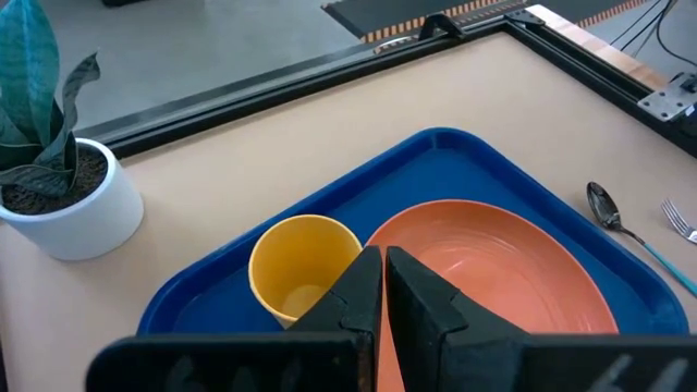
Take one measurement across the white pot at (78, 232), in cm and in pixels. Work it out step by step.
Real size ≈ 11.0 cm
Edge pixels: (37, 244), (123, 171)
Apparent size = √((123 − 37)² + (244 − 171)²) = 113 px
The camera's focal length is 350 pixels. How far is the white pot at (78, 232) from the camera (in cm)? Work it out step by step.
Depth = focal length × real size / apparent size = 350 × 11.0 / 113 = 34.1 cm
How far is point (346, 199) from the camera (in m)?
0.46
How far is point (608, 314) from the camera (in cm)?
33.8
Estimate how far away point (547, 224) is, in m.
0.46
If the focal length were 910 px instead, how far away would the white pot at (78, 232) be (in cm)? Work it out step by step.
Depth = focal length × real size / apparent size = 910 × 11.0 / 113 = 88.6 cm
